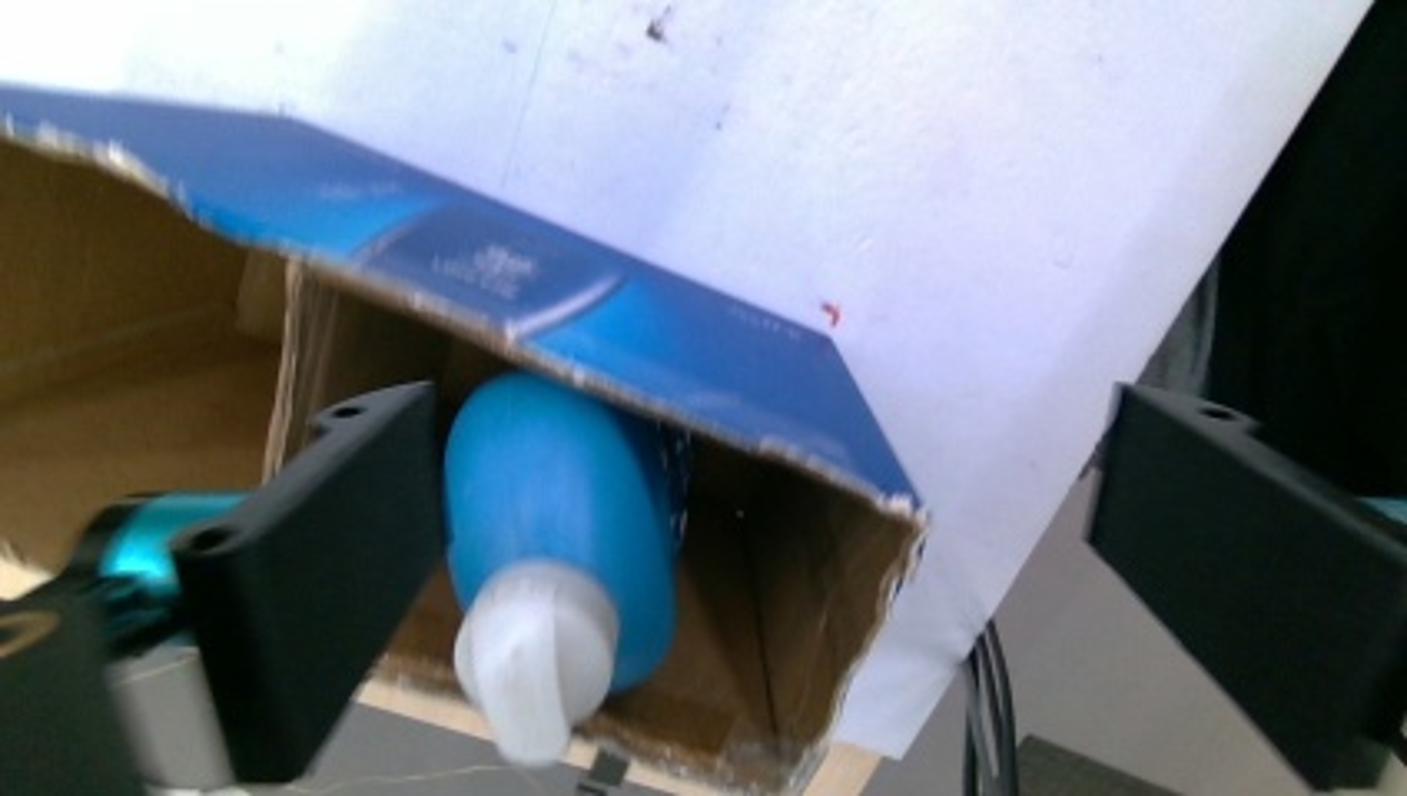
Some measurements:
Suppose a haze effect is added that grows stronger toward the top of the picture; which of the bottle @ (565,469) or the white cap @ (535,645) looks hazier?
the bottle
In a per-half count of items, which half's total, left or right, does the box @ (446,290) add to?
left
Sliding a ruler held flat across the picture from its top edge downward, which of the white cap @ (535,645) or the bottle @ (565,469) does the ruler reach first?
the bottle
